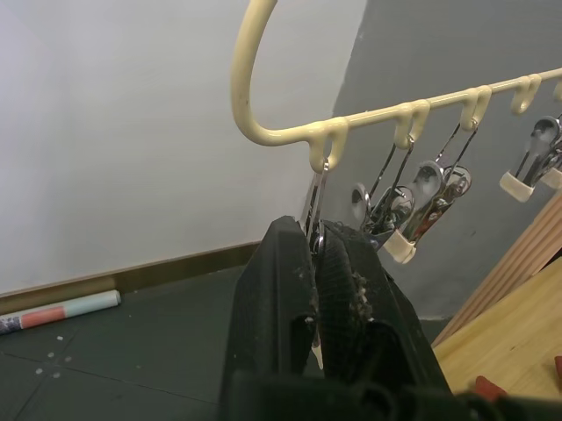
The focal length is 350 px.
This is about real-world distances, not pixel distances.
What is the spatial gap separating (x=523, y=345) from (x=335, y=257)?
15.39 inches

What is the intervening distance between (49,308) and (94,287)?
0.112 m

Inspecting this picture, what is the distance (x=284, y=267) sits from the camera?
7.0 cm

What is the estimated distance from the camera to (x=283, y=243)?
7.7 cm

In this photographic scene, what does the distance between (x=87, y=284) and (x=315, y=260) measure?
3.303 feet

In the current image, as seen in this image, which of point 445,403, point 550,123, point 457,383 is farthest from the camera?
point 457,383

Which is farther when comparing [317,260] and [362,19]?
[362,19]

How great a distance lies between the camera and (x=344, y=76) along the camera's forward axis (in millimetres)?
943

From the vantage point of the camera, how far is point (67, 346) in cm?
91.6

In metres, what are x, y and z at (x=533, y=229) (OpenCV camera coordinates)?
(0.386, 0.028, 0.518)

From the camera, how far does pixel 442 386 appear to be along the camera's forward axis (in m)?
0.061

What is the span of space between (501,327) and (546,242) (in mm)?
203

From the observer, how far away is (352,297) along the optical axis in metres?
0.066

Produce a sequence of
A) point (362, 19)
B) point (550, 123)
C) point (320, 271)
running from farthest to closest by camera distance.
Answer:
point (362, 19) > point (550, 123) > point (320, 271)

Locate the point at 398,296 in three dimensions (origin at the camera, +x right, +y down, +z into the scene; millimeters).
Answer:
(24, 17, 69)

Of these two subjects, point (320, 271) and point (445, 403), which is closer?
point (445, 403)

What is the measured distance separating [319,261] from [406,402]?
38mm

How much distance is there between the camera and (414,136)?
14.6cm

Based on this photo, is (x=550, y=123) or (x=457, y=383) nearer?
(x=550, y=123)

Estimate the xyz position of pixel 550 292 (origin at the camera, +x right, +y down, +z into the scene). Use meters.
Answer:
(0.329, 0.099, 0.415)

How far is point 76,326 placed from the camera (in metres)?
0.950

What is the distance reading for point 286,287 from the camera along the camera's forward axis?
0.065 m

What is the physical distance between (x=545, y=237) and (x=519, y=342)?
0.215 m
